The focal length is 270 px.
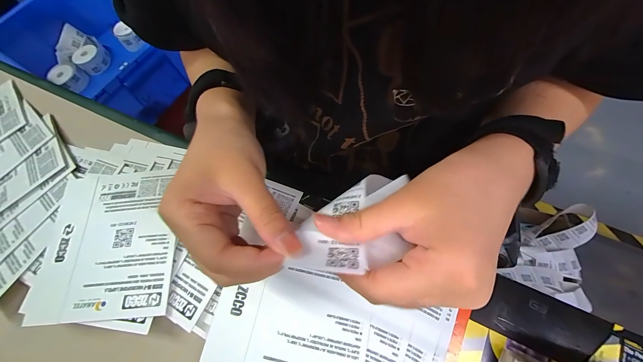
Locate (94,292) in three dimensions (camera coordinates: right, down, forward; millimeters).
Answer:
(-174, 85, 207)

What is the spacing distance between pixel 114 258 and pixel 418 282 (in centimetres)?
23.1

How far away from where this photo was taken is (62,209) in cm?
24.6

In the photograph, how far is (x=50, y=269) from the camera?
222 mm

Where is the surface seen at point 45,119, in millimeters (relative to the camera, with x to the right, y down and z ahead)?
(-325, -72, 318)

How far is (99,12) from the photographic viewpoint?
78.4 cm

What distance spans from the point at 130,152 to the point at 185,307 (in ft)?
0.585

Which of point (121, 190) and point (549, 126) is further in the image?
point (121, 190)

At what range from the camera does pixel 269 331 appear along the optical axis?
7.56 inches

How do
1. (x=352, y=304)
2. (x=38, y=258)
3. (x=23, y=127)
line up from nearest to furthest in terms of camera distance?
(x=352, y=304) → (x=38, y=258) → (x=23, y=127)

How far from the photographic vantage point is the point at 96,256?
21.8 cm

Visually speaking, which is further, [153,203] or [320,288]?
[153,203]

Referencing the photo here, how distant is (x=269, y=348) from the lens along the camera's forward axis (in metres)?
0.189

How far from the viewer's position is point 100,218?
9.13 inches

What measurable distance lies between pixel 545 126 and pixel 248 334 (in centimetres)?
23.9

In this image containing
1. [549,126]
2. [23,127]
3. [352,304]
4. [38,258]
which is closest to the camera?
[549,126]

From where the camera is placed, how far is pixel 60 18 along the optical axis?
2.306 ft

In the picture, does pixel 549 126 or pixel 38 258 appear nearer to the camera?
pixel 549 126

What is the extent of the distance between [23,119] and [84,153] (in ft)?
0.329

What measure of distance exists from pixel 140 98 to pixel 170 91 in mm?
75

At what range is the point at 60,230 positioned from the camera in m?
0.232

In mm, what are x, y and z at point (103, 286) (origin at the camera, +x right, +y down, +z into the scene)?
(-168, 81, 209)

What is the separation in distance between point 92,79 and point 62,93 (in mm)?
544
